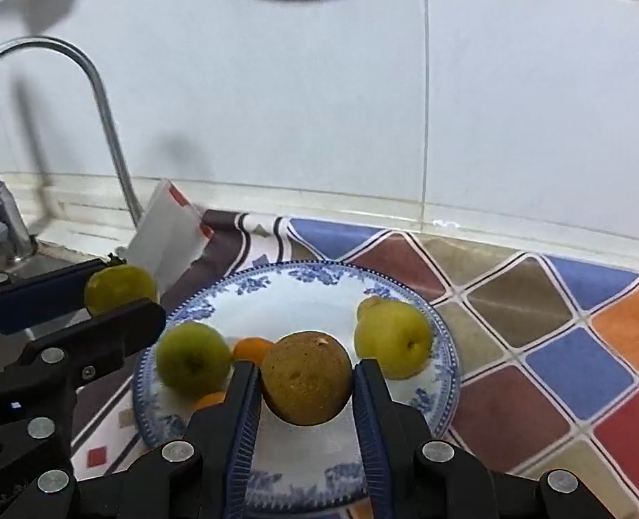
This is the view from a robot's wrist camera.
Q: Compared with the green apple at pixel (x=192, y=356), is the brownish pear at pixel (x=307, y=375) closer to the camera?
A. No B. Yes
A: B
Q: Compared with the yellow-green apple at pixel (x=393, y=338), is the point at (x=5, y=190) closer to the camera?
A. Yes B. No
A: B
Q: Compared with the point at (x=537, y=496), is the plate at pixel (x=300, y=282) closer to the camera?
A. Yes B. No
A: B
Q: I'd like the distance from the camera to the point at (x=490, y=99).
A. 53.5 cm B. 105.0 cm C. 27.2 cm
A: C
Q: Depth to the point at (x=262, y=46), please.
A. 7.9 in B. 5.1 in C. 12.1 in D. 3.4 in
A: C
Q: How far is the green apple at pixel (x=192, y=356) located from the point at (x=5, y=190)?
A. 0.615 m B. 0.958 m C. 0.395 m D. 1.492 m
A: C
